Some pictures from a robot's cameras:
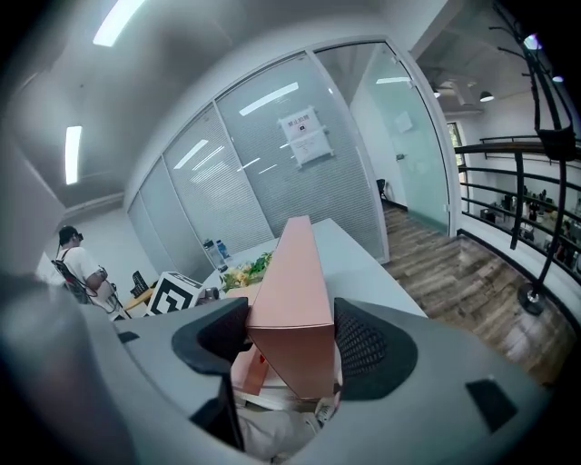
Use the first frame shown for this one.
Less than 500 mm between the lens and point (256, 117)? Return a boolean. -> False
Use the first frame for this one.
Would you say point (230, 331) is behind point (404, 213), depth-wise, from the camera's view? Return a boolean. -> False
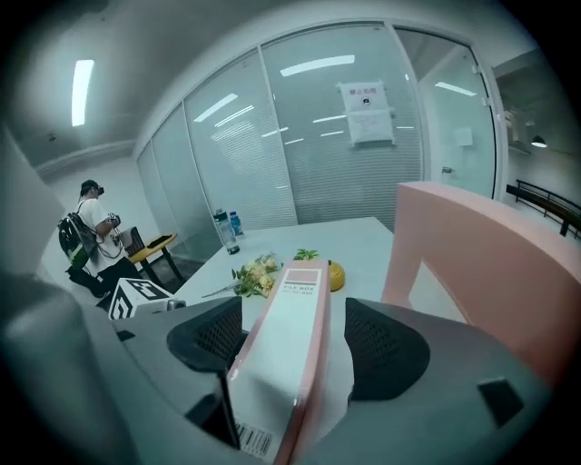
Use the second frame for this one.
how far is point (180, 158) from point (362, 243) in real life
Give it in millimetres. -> Approx. 2232 mm.
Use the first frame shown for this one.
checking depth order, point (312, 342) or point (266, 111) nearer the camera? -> Point (312, 342).
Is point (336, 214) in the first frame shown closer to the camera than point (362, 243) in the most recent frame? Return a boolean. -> False
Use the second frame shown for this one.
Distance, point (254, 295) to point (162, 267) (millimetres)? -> Approx. 3573 mm.
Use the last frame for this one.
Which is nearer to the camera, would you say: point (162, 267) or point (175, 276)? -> Point (175, 276).
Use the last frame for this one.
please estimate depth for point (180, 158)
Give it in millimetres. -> Approx. 1420 mm.
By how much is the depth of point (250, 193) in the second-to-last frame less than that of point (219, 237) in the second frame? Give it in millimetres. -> 392 mm.
